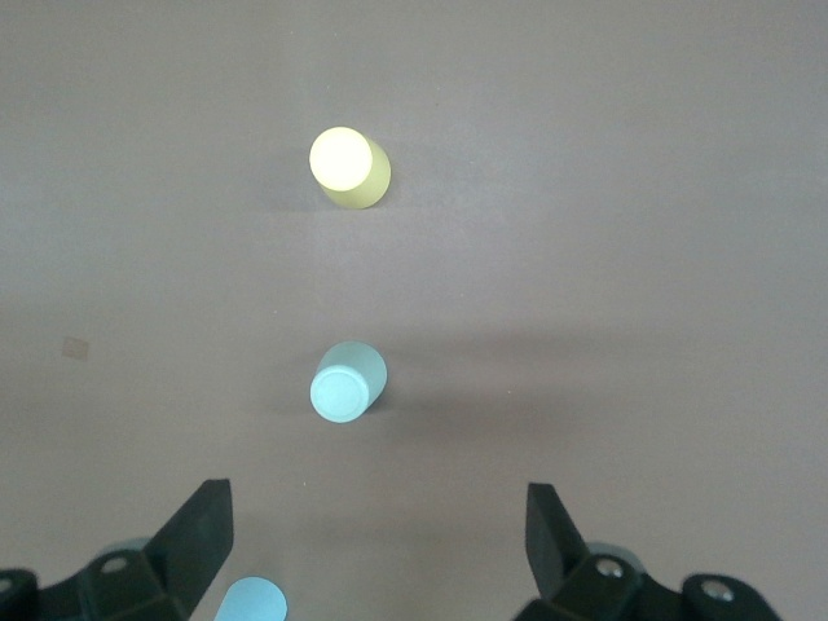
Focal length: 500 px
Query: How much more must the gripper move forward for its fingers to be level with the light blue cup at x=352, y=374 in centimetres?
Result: 30.5
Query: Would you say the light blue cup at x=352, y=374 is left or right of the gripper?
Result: left
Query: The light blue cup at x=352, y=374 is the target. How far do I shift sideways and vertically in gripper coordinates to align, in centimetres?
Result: left 4.7 / down 3.4
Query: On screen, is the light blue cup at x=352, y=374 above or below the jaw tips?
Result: above
